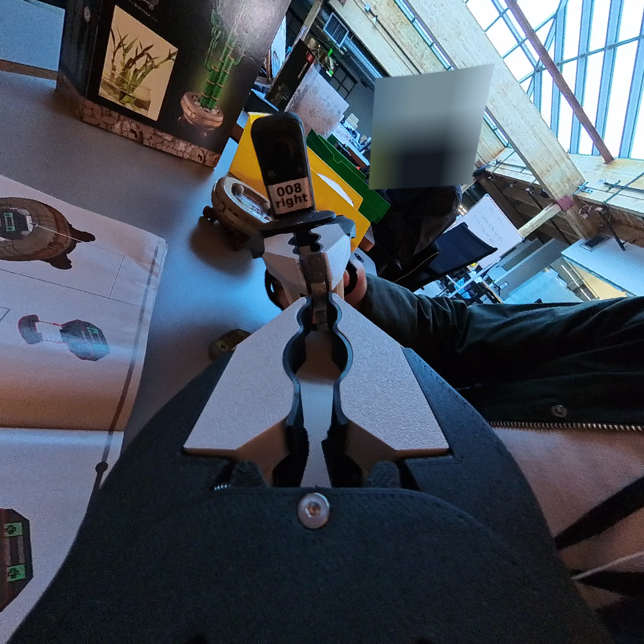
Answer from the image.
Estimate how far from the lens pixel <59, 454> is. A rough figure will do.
The z-distance from the camera to pixel <59, 454> is 13 centimeters.
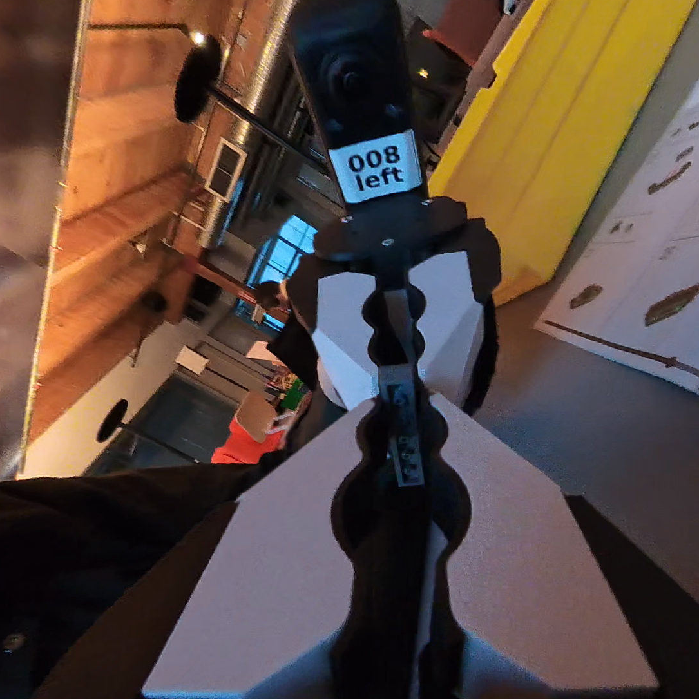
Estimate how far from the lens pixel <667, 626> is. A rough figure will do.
The z-distance from the camera to pixel <667, 626> is 6 centimeters.
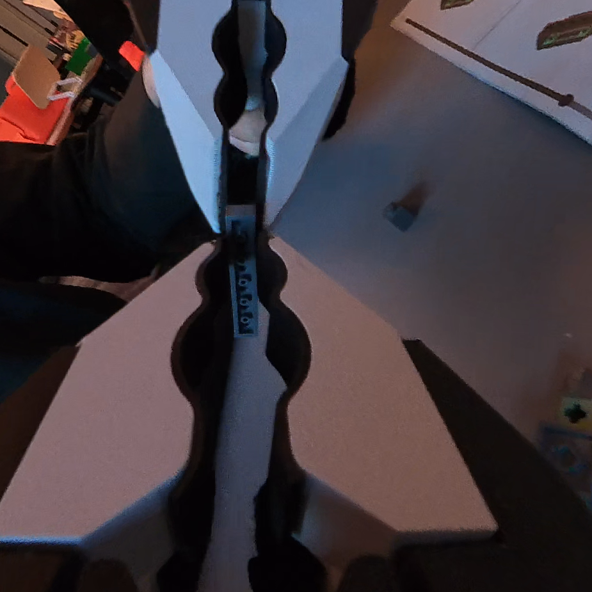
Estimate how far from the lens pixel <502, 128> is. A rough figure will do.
The z-distance from the camera to pixel <502, 128> is 21 centimeters.
